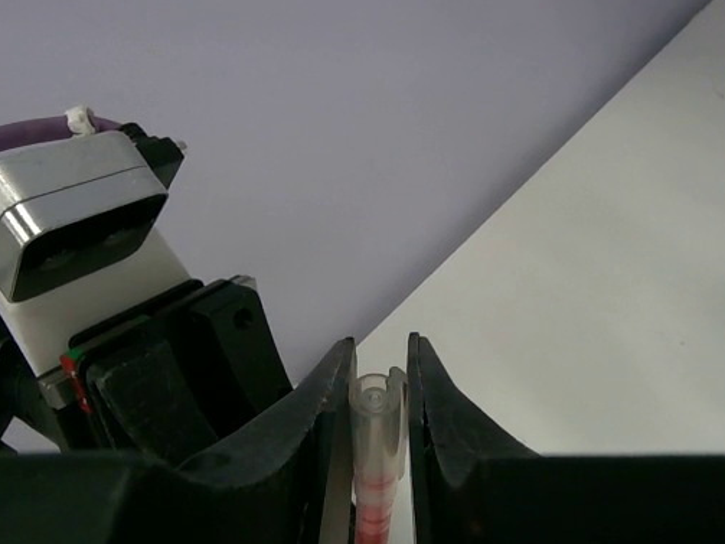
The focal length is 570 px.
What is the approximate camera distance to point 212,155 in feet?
1.906

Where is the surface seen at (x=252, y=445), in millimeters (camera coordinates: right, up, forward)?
(-16, -25, 83)

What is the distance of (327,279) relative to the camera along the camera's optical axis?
0.677 metres

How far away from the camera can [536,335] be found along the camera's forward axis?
51.2 cm

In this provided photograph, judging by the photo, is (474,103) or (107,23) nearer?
(107,23)

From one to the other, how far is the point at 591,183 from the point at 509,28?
18.8 cm

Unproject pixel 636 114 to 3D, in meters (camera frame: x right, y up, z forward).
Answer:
(0.300, 0.173, 0.604)

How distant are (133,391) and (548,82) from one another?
60.0 cm

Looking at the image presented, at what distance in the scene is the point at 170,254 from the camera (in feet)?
0.663

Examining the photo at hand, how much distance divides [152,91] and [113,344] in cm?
43.1

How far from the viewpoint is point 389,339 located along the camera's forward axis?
655mm

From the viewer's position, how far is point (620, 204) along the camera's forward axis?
54.1 centimetres

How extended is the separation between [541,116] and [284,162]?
30.1cm

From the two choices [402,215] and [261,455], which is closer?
[261,455]

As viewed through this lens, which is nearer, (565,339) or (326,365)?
(326,365)

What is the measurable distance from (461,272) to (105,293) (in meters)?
0.496

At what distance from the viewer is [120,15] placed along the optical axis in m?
0.508

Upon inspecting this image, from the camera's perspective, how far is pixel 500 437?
8.2 centimetres

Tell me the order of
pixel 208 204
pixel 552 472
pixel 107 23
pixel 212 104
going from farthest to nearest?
pixel 208 204 > pixel 212 104 > pixel 107 23 > pixel 552 472

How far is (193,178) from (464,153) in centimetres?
29.6

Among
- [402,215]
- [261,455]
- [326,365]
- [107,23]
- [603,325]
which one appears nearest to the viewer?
[261,455]

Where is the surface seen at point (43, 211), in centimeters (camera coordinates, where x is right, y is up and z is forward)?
(-7.9, 1.5, 14.7)

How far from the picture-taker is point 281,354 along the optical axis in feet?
2.322
